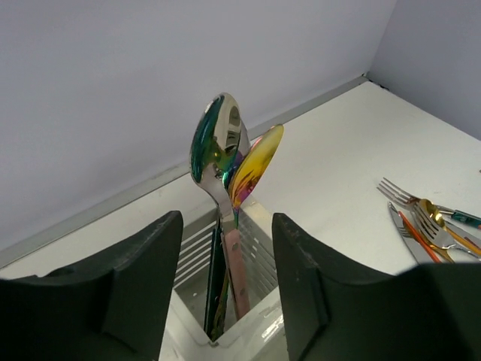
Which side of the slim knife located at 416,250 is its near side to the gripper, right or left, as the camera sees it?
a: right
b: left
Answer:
b: left
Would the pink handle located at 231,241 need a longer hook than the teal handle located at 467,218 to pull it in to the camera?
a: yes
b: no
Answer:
b: no
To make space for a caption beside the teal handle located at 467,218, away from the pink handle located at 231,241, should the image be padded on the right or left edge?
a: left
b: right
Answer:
b: right
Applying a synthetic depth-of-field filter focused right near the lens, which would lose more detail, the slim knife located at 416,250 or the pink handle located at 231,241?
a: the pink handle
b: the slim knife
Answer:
b: the slim knife
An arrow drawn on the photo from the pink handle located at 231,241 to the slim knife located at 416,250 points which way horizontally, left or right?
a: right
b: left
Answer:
a: right
